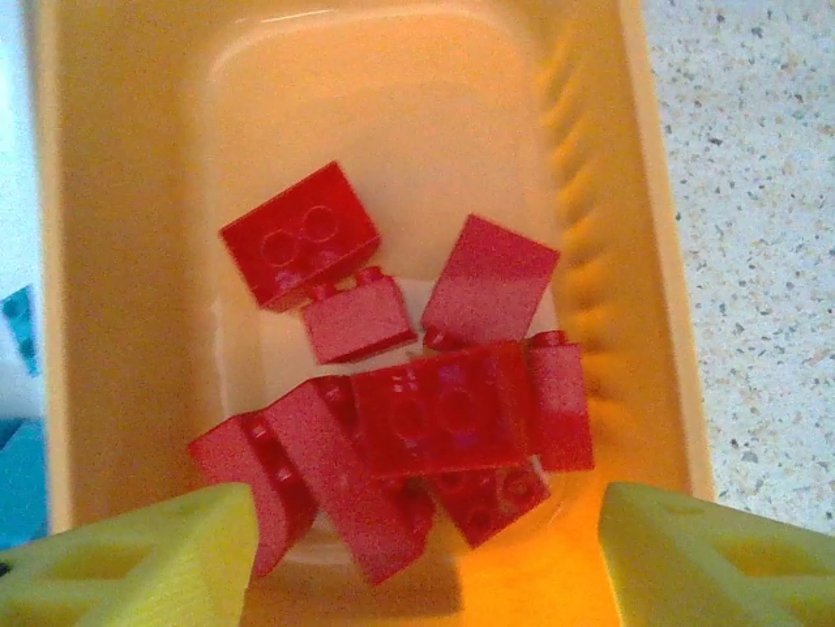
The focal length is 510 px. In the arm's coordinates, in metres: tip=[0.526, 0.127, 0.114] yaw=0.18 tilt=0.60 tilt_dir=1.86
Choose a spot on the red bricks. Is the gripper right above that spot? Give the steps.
Red bricks: at (437, 418)
Where the gripper would land: (440, 466)
Offset right in the picture ≈ 0.000 m
Offset up in the picture ≈ 0.013 m
Picture right, in the arm's axes = (cos(yaw), sin(yaw)) = (cos(0.18), sin(0.18)) = (0.984, 0.179)
Picture up, in the arm's axes = (-sin(yaw), cos(yaw)) = (-0.179, 0.984)
Move = offset right * picture right + offset up * picture up = 0.000 * (0.984, 0.179) + 0.013 * (-0.179, 0.984) = (-0.002, 0.013) m
New position = tip + move = (0.526, 0.127) + (-0.002, 0.013) = (0.524, 0.140) m
Length of the move = sqrt((-0.002)^2 + 0.013^2) = 0.013 m
Lined up (within 0.02 m)? 0.013 < 0.02, so yes
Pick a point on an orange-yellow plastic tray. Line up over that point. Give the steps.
Orange-yellow plastic tray: at (652, 235)
Where the gripper would land: (440, 466)
Offset right in the picture ≈ 0.055 m
Offset up in the picture ≈ 0.059 m
Picture right, in the arm's axes = (cos(yaw), sin(yaw)) = (cos(0.18), sin(0.18)) = (0.984, 0.179)
Picture up, in the arm's axes = (-sin(yaw), cos(yaw)) = (-0.179, 0.984)
Move = offset right * picture right + offset up * picture up = 0.055 * (0.984, 0.179) + 0.059 * (-0.179, 0.984) = (0.044, 0.068) m
New position = tip + move = (0.526, 0.127) + (0.044, 0.068) = (0.570, 0.195) m
Length of the move = sqrt(0.044^2 + 0.068^2) = 0.081 m
Already lined up (within 0.02 m)? 0.081 >= 0.02, so no
